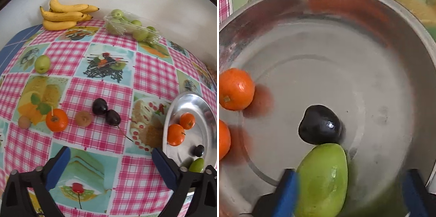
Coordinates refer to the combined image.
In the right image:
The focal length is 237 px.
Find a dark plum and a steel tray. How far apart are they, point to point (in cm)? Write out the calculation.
Dark plum: at (319, 124), depth ≈ 16.1 cm
Steel tray: at (431, 64), depth ≈ 14.7 cm
Gap in the image plane ≈ 8.5 cm
Depth gap = 16.1 - 14.7 = 1.4 cm
Straight-line distance = sqrt(gap in the image plane^2 + depth gap^2) = sqrt(8.5^2 + 1.4^2) = 8.6 cm
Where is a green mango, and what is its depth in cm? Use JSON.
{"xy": [322, 188], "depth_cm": 13.9}
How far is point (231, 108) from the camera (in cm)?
19.0
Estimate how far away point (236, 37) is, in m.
0.205
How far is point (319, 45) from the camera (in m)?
0.203
